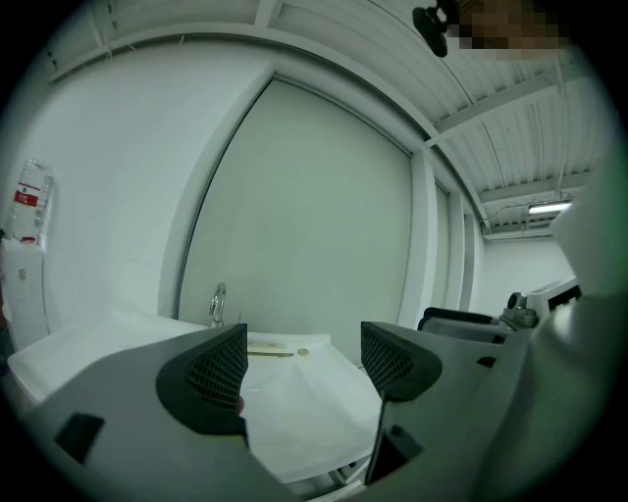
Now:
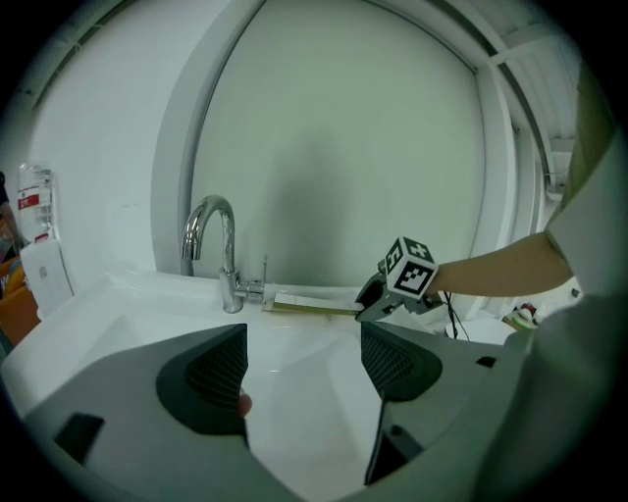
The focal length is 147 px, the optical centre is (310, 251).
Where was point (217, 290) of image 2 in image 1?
hidden
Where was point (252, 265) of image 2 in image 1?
[225, 317]
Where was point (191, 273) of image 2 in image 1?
[176, 318]
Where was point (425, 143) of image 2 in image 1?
[353, 232]
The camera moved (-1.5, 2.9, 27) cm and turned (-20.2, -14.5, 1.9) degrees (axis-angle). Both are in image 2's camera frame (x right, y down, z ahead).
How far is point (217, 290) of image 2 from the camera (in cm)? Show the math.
Match in image 1: hidden, so can't triangulate
Depth by eye ≈ 34.5 cm
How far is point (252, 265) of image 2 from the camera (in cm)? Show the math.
Match in image 1: (225, 317)
Lens distortion: too large to triangulate
Depth by eye ≈ 50.5 cm
